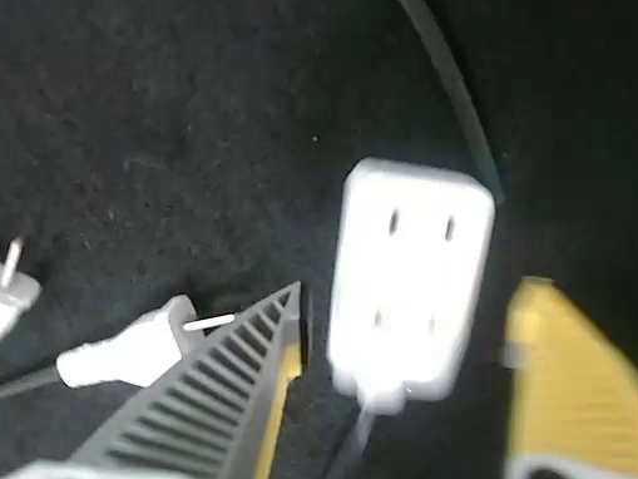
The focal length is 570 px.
Operator: From where this photo was taken, how far away is the smaller plug at [139, 346]? Answer in cm.
Robot: 15.1
Operator: What's the depth of the white outlet socket at [413, 276] in this frame? Answer in cm.
Robot: 13.7
Operator: In terms of distance to the camera, which is greater: pixel [40, 122] or pixel [8, 393]?
Robot: pixel [8, 393]
